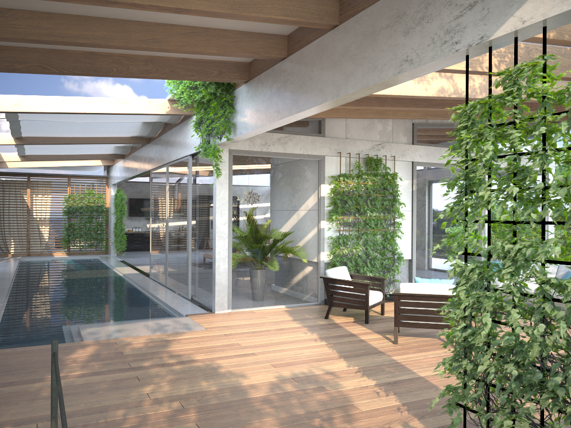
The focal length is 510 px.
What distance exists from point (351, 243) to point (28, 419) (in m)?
6.40

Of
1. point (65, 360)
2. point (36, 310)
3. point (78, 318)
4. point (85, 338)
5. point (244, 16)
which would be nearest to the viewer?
point (244, 16)

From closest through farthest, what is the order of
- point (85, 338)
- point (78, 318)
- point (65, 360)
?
point (65, 360)
point (85, 338)
point (78, 318)

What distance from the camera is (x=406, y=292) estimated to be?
623 centimetres

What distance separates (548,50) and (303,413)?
5319 mm

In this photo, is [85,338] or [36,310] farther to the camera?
[36,310]

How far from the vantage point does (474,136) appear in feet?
11.2

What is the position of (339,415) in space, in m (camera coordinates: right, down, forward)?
(0.43, 1.60, 4.04)

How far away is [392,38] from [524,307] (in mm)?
2320

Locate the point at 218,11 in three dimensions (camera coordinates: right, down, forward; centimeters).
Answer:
(-58, -174, 437)

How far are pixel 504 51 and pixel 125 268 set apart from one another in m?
12.2

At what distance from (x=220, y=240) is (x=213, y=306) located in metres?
1.08

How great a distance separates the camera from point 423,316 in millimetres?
6237

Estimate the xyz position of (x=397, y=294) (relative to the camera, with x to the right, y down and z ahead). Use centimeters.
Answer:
(136, 98, 621)

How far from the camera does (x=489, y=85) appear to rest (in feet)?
11.1

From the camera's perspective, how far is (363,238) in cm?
913

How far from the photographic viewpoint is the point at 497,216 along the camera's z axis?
125 inches

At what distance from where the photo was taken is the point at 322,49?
5136 millimetres

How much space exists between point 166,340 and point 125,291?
5050 millimetres

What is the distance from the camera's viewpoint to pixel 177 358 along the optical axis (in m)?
5.59

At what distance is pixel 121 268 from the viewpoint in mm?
15133

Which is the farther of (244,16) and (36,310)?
(36,310)

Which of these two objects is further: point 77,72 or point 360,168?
point 360,168
